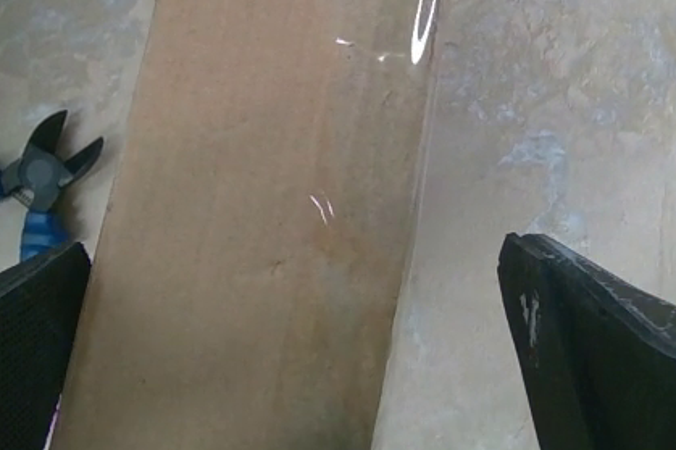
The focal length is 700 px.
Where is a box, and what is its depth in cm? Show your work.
Position in the image: (220, 400)
Endpoints: (112, 193), (408, 253)
Size in pixels = √((408 − 112)² + (253 − 193)²) = 302 px
Real size ≈ 6.0 cm
Distance from the camera = focal length × real size ÷ size in pixels = 700 × 6.0 ÷ 302 = 13.9 cm
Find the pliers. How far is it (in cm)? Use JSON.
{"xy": [34, 178], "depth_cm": 29.5}
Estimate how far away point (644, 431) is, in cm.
9.2
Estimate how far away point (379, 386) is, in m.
0.136
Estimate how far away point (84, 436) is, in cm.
12.8
